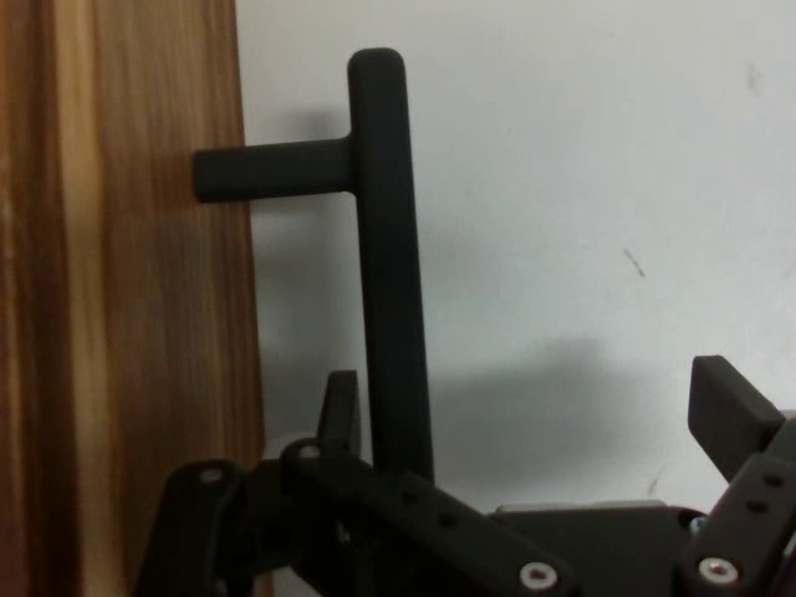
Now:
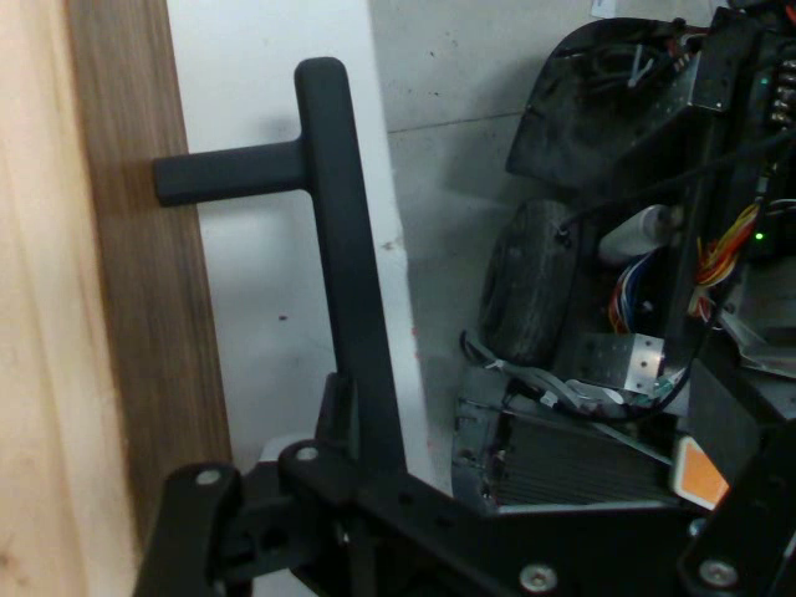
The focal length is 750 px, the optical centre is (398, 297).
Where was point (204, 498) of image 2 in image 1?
on the gripper
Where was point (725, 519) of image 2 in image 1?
on the gripper
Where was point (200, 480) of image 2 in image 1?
on the gripper
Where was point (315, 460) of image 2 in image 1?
on the gripper
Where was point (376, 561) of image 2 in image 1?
on the gripper
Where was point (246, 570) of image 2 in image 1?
on the gripper
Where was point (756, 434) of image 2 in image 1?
on the gripper
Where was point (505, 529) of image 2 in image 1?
on the gripper
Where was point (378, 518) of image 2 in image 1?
on the gripper
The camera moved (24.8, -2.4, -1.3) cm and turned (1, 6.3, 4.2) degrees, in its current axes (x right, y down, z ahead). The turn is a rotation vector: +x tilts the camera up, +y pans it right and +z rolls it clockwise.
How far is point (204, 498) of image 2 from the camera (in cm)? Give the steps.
In image 1: it moves with the camera, so can't triangulate
Depth ≈ 12.2 cm
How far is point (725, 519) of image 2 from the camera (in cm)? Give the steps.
In image 1: it moves with the camera, so can't triangulate
Depth ≈ 10.1 cm
